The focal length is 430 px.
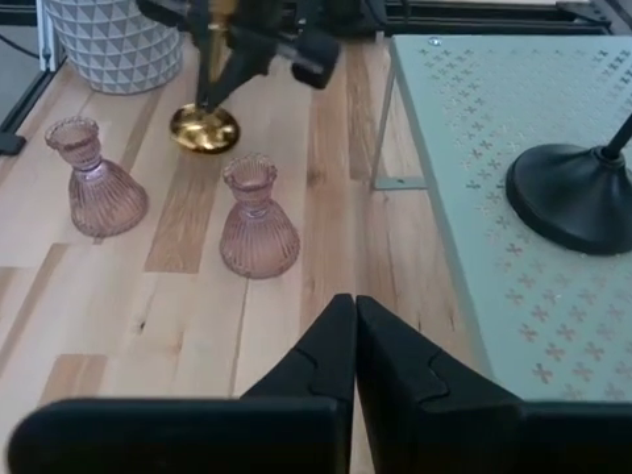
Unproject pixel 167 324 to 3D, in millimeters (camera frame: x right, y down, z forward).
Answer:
(-114, 67, 328)

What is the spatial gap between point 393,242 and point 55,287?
0.285m

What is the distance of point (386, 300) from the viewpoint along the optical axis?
1.139 ft

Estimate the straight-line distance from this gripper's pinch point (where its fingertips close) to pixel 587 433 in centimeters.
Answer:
7.5

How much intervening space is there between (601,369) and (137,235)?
34.9 centimetres

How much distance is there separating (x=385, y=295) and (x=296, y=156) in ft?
0.599

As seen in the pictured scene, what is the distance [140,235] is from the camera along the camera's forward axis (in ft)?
1.245

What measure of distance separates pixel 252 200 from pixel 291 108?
0.223 meters

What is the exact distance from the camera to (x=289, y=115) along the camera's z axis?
0.491 m

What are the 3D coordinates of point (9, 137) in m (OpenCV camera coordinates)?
(-0.319, -0.104, 0.441)

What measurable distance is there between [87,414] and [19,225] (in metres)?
0.427

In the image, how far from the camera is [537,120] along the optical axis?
0.252m

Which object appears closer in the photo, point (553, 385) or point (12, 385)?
point (553, 385)

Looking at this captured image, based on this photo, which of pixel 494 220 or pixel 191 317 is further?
pixel 191 317

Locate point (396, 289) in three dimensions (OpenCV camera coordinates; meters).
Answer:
(0.067, 0.043, 0.354)

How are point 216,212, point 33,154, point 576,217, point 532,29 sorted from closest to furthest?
point 576,217 → point 216,212 → point 33,154 → point 532,29

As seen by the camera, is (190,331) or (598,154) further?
(190,331)

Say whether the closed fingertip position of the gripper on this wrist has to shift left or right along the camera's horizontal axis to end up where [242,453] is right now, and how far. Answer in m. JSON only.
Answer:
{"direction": "left", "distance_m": 0.016}

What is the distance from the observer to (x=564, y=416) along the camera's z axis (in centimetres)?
3.5

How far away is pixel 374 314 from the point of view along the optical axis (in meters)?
0.090

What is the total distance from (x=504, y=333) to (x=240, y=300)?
222mm

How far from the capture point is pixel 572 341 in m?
0.166

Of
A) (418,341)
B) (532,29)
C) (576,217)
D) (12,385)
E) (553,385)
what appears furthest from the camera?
(532,29)

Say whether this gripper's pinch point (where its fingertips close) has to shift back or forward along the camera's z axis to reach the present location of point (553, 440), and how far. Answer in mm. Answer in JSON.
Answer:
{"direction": "back", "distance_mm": 74}

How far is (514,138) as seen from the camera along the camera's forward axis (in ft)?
0.787

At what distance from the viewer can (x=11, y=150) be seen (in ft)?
1.413

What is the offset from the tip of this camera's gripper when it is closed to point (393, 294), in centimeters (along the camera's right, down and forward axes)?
(5.3, 2.8, 24.2)
